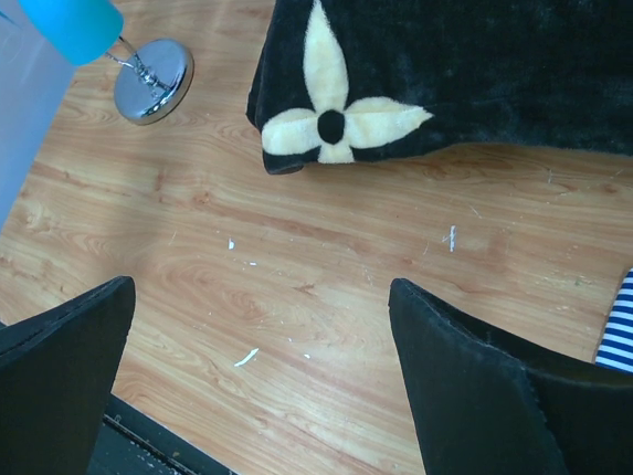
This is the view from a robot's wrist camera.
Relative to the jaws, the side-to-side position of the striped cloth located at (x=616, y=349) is 26.9 cm right.
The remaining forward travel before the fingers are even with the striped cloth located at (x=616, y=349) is 6.3 cm.
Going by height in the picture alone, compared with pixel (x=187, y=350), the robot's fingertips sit higher.
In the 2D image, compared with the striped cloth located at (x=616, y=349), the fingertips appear higher.
